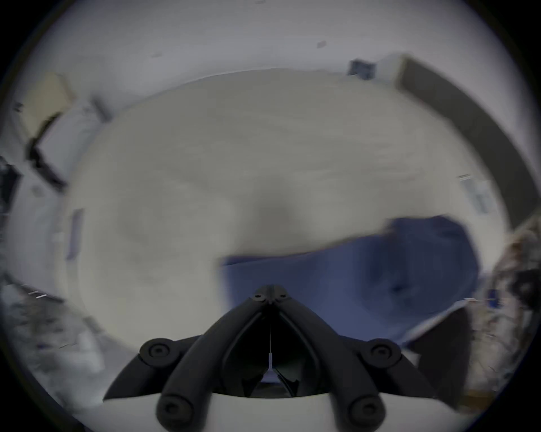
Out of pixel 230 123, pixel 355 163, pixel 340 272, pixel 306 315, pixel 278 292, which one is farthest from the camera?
pixel 230 123

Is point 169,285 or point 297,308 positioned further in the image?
point 169,285

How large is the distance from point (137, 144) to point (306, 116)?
25.31 inches

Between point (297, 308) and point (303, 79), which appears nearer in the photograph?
point (297, 308)

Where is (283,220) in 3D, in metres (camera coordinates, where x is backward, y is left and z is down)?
(-0.203, -0.016, 0.005)

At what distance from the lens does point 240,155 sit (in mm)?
262

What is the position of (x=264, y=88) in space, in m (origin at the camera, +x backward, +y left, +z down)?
(-0.342, 0.017, -0.348)

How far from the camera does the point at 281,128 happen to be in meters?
0.262

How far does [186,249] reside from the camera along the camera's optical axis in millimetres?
232

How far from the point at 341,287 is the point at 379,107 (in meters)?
0.350

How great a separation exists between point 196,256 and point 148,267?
142mm

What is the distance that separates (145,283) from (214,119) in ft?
1.337

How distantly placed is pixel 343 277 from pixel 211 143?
336 millimetres

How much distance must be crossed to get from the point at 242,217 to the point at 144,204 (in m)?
0.284

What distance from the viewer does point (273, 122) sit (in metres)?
0.273

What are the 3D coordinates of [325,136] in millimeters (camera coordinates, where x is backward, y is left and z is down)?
(-232, -89, -132)

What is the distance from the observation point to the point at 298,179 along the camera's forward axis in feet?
0.710

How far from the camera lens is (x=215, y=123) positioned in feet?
1.074

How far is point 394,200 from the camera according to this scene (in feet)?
0.555

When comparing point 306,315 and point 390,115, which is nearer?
point 306,315

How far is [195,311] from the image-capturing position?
19.8cm

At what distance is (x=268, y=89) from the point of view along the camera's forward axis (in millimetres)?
334

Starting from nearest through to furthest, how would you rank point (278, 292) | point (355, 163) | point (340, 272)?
point (278, 292)
point (340, 272)
point (355, 163)
